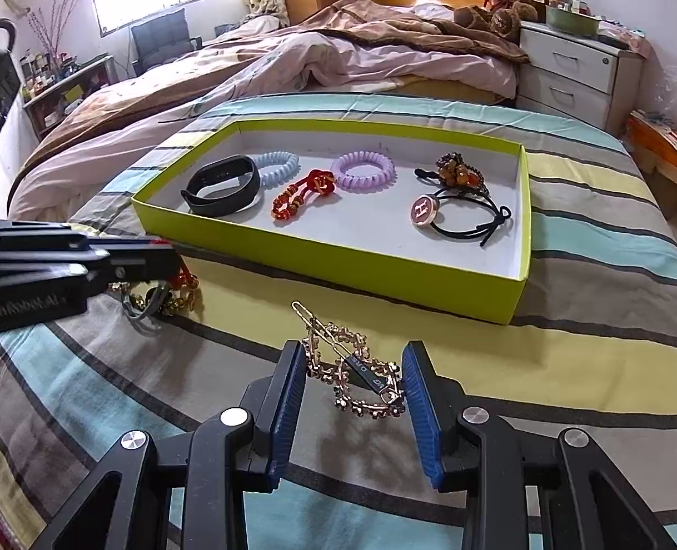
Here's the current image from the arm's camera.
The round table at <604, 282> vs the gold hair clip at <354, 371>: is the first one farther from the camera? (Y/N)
Y
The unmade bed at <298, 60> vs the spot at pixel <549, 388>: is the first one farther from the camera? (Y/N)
Y
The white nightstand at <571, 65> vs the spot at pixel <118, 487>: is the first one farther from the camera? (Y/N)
Y
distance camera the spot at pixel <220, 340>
approximately 17.6cm
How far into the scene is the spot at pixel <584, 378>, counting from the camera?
approximately 13.0cm
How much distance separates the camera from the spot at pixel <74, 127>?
approximately 69.4cm
